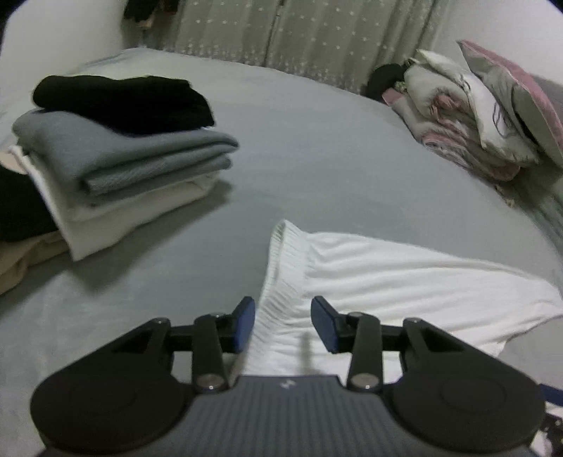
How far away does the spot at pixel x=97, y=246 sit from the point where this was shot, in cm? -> 16.9
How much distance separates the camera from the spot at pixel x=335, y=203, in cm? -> 33.4
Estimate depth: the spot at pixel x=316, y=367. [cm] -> 16.8
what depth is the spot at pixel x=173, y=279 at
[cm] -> 19.1
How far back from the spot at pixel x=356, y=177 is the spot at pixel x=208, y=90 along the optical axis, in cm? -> 17.5
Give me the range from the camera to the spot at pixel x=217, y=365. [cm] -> 6.7
